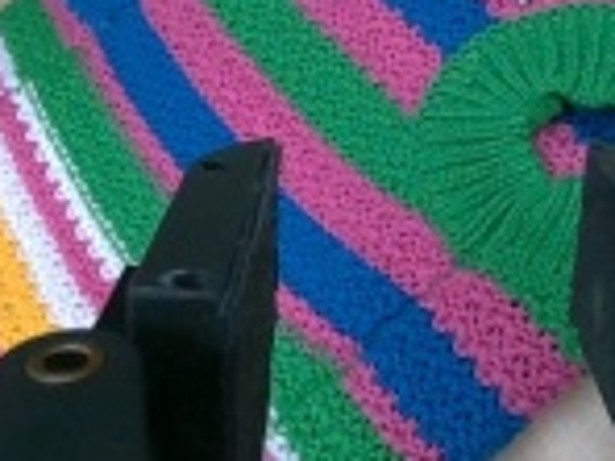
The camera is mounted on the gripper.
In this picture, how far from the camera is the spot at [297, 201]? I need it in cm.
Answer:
18.5 centimeters.
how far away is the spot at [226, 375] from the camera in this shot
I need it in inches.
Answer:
2.9 inches.
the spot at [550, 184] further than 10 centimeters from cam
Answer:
Yep.
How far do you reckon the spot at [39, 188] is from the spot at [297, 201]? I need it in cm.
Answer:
6.2 centimeters.
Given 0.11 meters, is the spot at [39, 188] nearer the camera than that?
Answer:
Nope.
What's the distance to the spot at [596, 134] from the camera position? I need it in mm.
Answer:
174 millimeters.
